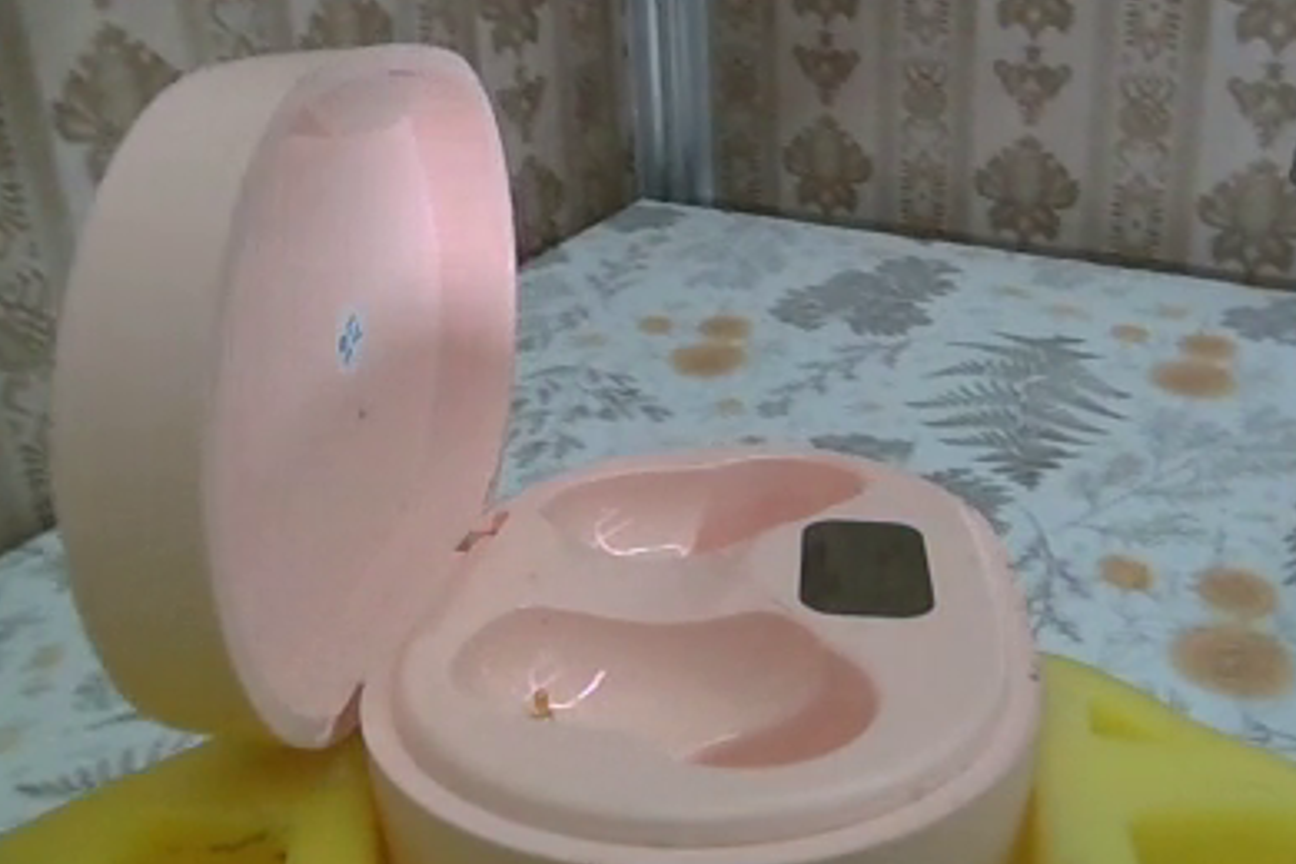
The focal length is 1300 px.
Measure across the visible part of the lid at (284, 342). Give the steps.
True size ≈ 3.6 cm
Edge pixels: (284, 58), (284, 739)
Size in pixels = 739 − 58 = 681 px
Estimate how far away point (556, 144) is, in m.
0.853
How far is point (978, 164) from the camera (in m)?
0.850
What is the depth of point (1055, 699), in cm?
7.9
